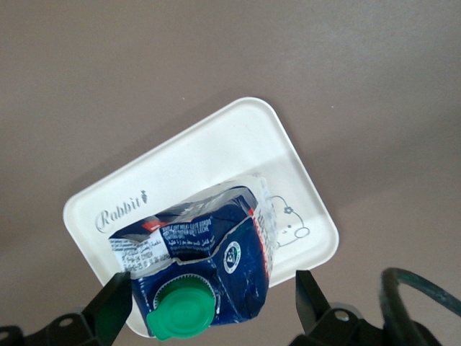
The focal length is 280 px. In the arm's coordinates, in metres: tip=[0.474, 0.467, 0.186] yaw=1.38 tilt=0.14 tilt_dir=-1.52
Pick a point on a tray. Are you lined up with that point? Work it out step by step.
Tray: pixel (216, 158)
Spot straight below the gripper: (213, 275)
Offset right in the image: about -0.029 m
Offset up in the image: about 0.052 m
Image right, in the arm's axes = (cos(yaw), sin(yaw)) = (cos(1.38), sin(1.38)) = (0.190, 0.982)
Image up, in the arm's axes = (-sin(yaw), cos(yaw)) = (-0.982, 0.190)
Move = offset right * image right + offset up * image up = -0.029 * (0.190, 0.982) + 0.052 * (-0.982, 0.190) = (-0.057, -0.019) m
New position = tip + move = (0.474, 0.467) + (-0.057, -0.019) = (0.417, 0.448) m
Distance to move = sqrt((-0.057)^2 + (-0.019)^2) = 0.060 m
Lined up (within 0.02 m)? 0.060 >= 0.02, so no
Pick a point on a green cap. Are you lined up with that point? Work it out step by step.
Green cap: pixel (181, 308)
Spot straight below the gripper: (213, 275)
Offset right in the image: about -0.008 m
Offset up in the image: about 0.001 m
Image right, in the arm's axes = (cos(yaw), sin(yaw)) = (cos(1.38), sin(1.38)) = (0.190, 0.982)
Image up, in the arm's axes = (-sin(yaw), cos(yaw)) = (-0.982, 0.190)
Move = offset right * image right + offset up * image up = -0.008 * (0.190, 0.982) + 0.001 * (-0.982, 0.190) = (-0.003, -0.008) m
New position = tip + move = (0.474, 0.467) + (-0.003, -0.008) = (0.471, 0.459) m
Distance to move = sqrt((-0.003)^2 + (-0.008)^2) = 0.009 m
Lined up (within 0.02 m)? 0.009 < 0.02, so yes
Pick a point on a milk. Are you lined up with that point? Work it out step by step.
Milk: pixel (209, 245)
Spot straight below the gripper: (213, 275)
Offset right in the image: about 0.001 m
Offset up in the image: about 0.026 m
Image right, in the arm's axes = (cos(yaw), sin(yaw)) = (cos(1.38), sin(1.38)) = (0.190, 0.982)
Image up, in the arm's axes = (-sin(yaw), cos(yaw)) = (-0.982, 0.190)
Move = offset right * image right + offset up * image up = 0.001 * (0.190, 0.982) + 0.026 * (-0.982, 0.190) = (-0.025, 0.006) m
New position = tip + move = (0.474, 0.467) + (-0.025, 0.006) = (0.449, 0.473) m
Distance to move = sqrt((-0.025)^2 + 0.006^2) = 0.026 m
Lined up (within 0.02 m)? 0.026 >= 0.02, so no
